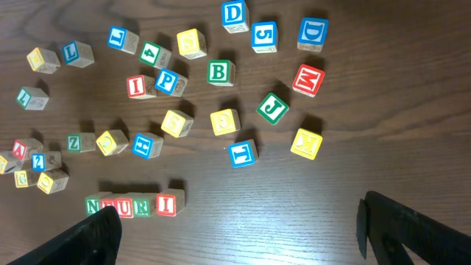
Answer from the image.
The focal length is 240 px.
Question: Which edge should a side-to-side scan start from, left or right, if the yellow-faced cube at (177,124) is meant to come ahead of the wooden cube at (32,99)?
Answer: right

Question: Scanning sideways across the image, starting from which edge, right or left, would the wooden cube at (32,99) turn up sooner?
Answer: left

Question: In a horizontally flipped copy of this image, which side of the yellow-faced cube at (177,124) would the block at (307,140) be on, left or right?
Answer: left

